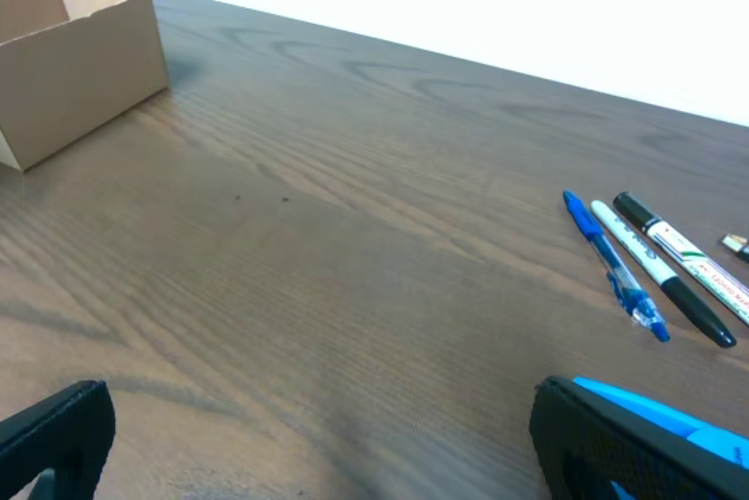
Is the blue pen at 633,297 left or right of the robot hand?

right

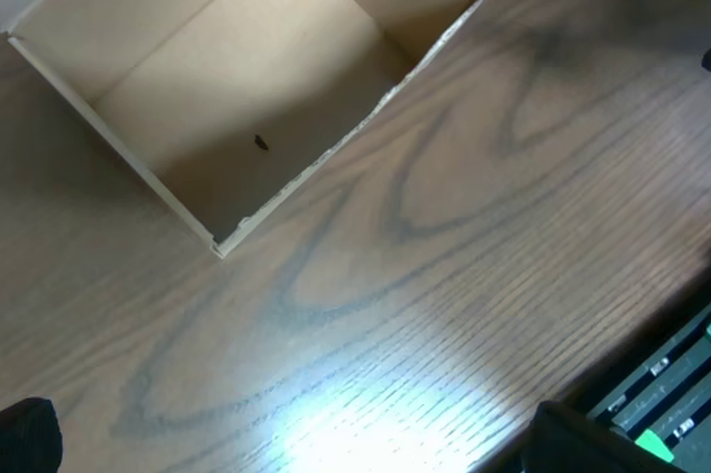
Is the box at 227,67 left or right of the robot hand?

left

